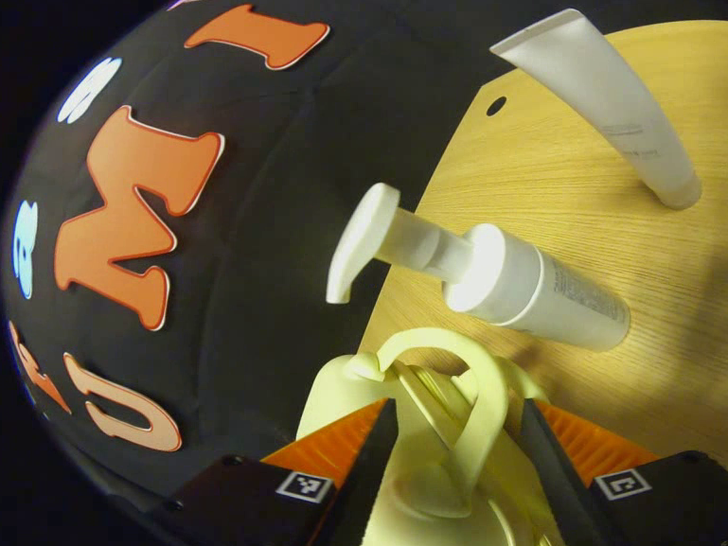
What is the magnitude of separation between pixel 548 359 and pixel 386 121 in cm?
57.8

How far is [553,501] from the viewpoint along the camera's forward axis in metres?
0.059

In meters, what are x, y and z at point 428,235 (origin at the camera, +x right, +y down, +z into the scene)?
(0.028, -0.019, 0.131)

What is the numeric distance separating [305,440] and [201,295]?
50.5 cm

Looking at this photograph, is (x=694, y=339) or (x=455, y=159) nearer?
(x=694, y=339)

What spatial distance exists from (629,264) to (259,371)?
2.132 ft

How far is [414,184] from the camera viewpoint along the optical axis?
2.054ft

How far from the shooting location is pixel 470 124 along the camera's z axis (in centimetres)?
58.3

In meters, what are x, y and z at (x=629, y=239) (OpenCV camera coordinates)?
(0.225, -0.037, 0.187)

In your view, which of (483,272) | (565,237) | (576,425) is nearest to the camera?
(576,425)

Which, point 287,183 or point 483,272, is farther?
point 287,183

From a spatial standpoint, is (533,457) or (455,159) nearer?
(533,457)

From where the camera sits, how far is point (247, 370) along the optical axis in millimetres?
578

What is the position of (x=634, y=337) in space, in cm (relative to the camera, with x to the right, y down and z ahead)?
(20.3, 5.7, 15.8)

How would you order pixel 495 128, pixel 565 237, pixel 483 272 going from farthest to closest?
pixel 495 128 > pixel 565 237 > pixel 483 272

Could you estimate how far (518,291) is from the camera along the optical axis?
13.3cm

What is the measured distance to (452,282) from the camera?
5.74 inches

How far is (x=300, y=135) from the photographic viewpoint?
517 mm

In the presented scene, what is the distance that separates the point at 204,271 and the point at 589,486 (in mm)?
587

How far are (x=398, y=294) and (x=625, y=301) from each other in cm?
44.0

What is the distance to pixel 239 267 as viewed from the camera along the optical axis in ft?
1.730

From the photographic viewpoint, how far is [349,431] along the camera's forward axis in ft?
0.356

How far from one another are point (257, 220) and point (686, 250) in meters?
0.593
